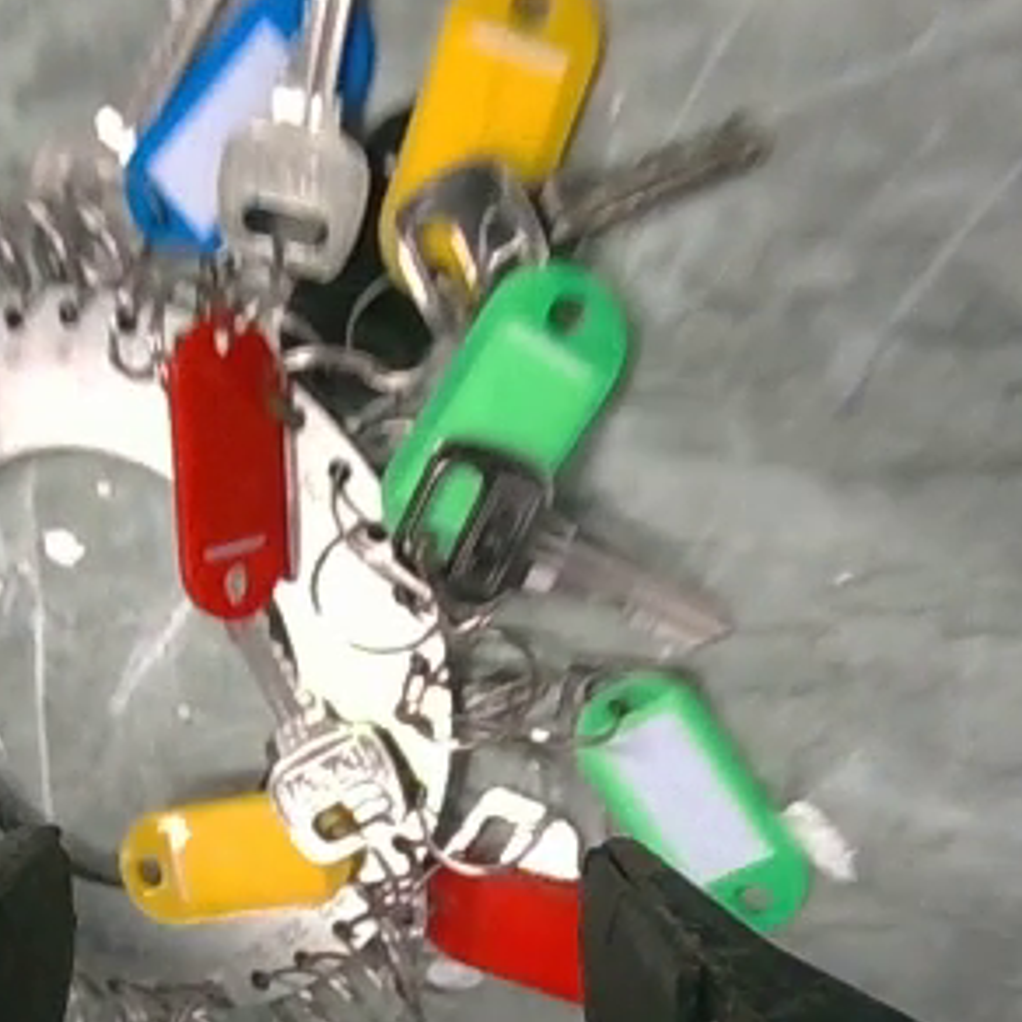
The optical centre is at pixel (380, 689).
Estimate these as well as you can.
Locate the red plastic tag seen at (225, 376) in 3D relative to the camera. Output x, y, z in centimeters, where the axes are x right, y down, z forward. -> (-2.4, -4.9, 21.5)
Tell me the coordinates of the green key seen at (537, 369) in the camera's frame of reference, where the axes are x right, y down, z forward, in centimeters. -> (2.3, -4.7, 20.3)
